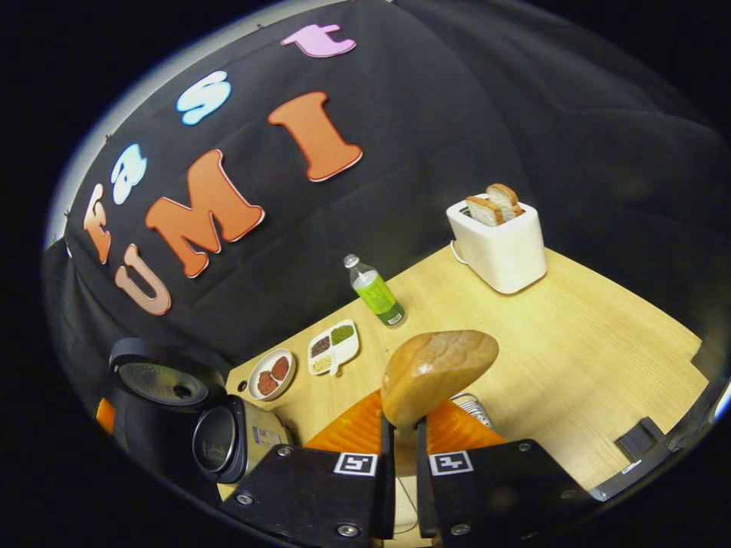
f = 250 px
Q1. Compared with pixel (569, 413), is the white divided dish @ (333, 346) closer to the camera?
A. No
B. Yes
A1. A

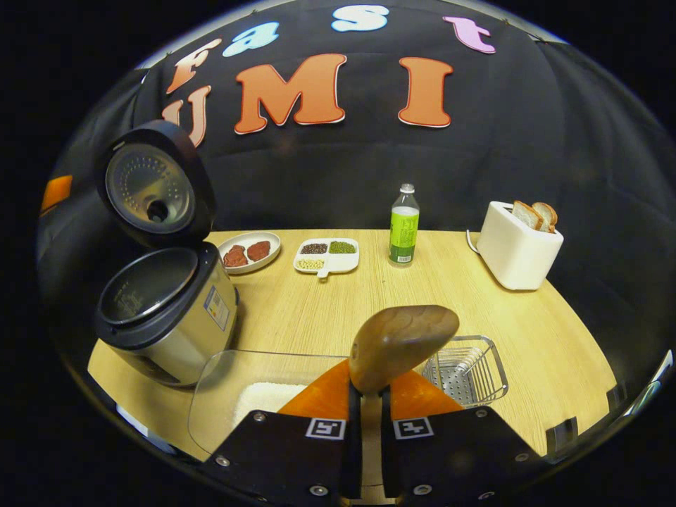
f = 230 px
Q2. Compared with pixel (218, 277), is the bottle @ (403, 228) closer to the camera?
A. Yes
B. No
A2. B

